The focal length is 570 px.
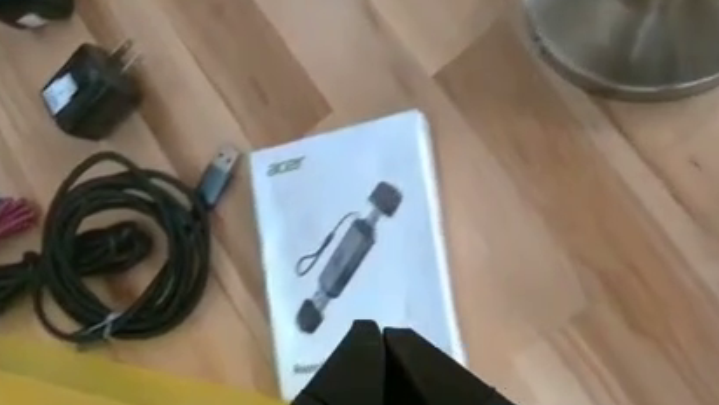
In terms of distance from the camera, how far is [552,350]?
0.767 feet

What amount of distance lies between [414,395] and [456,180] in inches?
7.24

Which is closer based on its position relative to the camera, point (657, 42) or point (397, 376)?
point (397, 376)

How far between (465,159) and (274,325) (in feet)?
0.378

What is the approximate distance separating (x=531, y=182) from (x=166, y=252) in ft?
0.583

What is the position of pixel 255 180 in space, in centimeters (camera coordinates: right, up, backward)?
(-5.0, 1.0, -27.1)

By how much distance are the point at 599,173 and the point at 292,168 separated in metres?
0.132

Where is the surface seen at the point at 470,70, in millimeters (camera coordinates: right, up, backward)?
(48, 57, -256)

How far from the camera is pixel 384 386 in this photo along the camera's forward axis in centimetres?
8.1

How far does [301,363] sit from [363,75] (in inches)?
5.42

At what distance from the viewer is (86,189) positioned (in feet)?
0.935

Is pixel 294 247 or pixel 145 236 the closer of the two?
pixel 294 247

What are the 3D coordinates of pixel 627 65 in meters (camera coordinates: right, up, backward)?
(0.101, 0.051, -0.223)

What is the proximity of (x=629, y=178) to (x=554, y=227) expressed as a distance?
0.111ft

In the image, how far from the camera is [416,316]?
24.2 centimetres

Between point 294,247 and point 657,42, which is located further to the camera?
point 294,247

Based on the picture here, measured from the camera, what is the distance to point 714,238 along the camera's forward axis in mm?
219

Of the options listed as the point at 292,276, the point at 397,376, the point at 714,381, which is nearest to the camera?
the point at 397,376

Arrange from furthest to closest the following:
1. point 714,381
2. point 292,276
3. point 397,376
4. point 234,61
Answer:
point 234,61 → point 292,276 → point 714,381 → point 397,376

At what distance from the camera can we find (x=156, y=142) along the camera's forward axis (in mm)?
309

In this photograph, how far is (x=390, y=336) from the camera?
3.86 inches

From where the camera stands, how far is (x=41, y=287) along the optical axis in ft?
1.021

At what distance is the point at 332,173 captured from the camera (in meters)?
0.258
